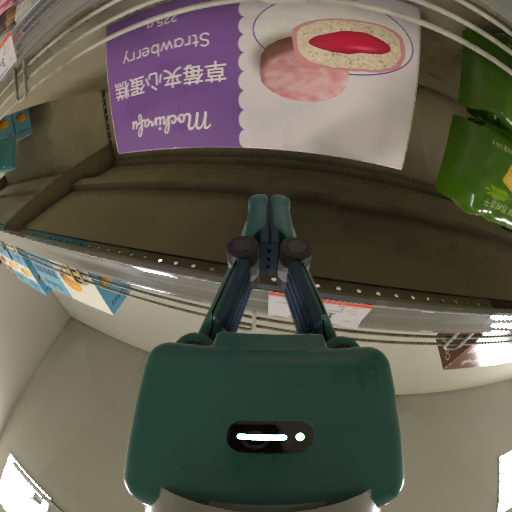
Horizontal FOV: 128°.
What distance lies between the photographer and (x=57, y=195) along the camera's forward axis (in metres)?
0.371

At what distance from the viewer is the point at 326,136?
131 millimetres

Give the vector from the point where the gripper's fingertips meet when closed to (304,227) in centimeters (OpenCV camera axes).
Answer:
(5.1, -1.5, 13.6)

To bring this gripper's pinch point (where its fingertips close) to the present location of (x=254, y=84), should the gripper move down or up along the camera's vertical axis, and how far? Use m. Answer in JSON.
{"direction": "up", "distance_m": 0.091}

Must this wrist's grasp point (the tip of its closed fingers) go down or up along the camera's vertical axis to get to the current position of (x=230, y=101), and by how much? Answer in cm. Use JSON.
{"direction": "up", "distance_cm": 8.5}

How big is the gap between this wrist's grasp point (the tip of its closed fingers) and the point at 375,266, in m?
0.146

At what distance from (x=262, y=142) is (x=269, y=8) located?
0.322 feet

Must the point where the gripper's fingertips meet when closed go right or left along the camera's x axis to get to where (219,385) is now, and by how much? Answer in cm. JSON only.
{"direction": "left", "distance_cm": 1.6}

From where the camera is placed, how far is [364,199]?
0.306m

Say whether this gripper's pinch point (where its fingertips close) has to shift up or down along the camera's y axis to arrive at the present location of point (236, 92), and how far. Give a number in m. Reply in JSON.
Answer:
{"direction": "up", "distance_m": 0.089}

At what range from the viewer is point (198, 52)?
0.353 ft

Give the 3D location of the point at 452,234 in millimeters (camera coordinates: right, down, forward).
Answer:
(320, -35, 275)

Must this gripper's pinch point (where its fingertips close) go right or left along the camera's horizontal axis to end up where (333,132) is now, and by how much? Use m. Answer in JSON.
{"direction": "right", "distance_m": 0.043}

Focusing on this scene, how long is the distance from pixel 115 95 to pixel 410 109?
0.733 ft

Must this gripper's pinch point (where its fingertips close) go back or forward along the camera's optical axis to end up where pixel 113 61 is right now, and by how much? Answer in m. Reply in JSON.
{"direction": "back", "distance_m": 0.023}

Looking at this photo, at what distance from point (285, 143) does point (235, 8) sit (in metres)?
0.105

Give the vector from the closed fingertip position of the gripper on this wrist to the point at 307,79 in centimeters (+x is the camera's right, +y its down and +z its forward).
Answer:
(2.4, -9.1, -2.5)

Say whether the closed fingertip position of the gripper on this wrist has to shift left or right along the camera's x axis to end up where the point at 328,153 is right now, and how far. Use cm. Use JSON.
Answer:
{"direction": "right", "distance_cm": 4.1}

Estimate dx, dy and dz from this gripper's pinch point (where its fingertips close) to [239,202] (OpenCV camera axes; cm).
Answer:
(-3.1, -5.8, 18.8)

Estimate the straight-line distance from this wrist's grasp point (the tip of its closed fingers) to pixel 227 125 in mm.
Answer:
77
